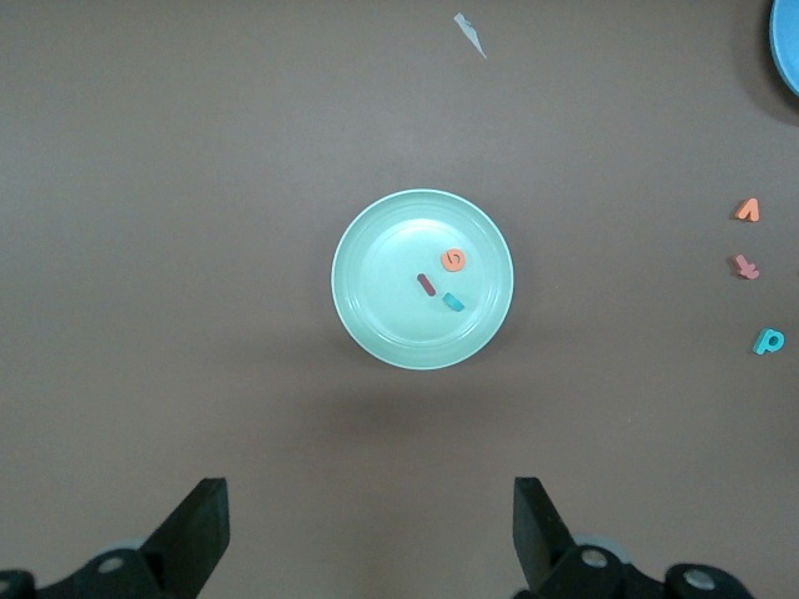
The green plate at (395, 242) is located 397 mm from the end effector's fingertips.
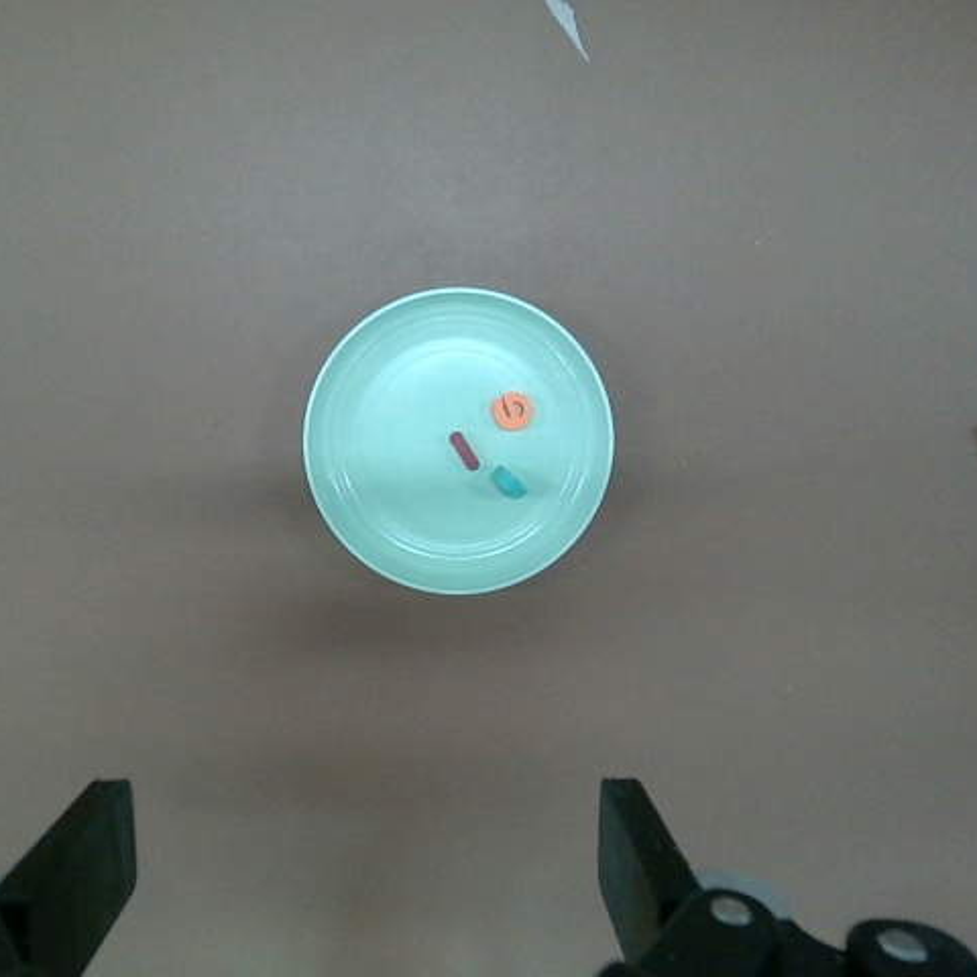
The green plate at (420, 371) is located 376 mm from the end effector's fingertips.
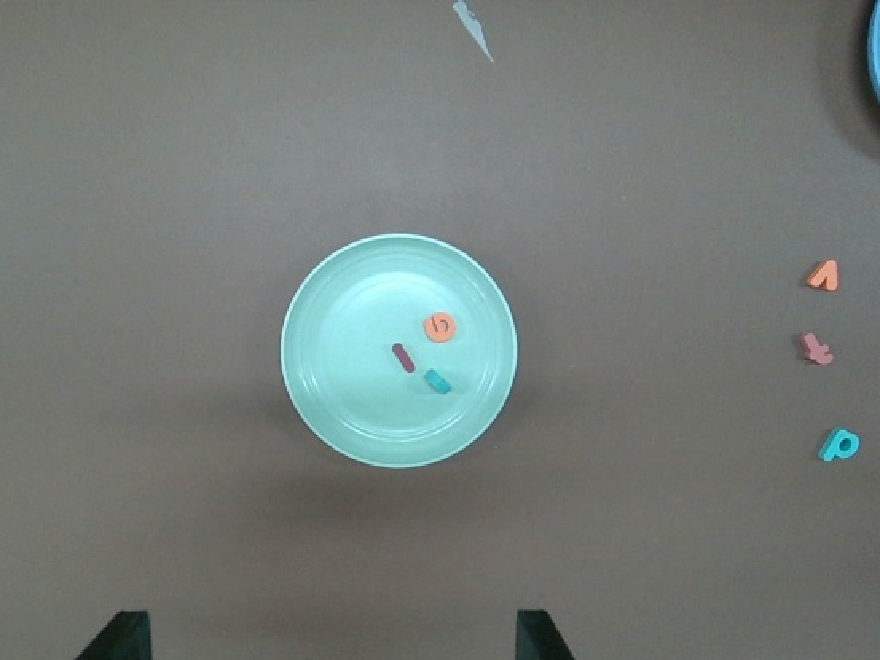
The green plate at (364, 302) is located 389 mm from the end effector's fingertips.
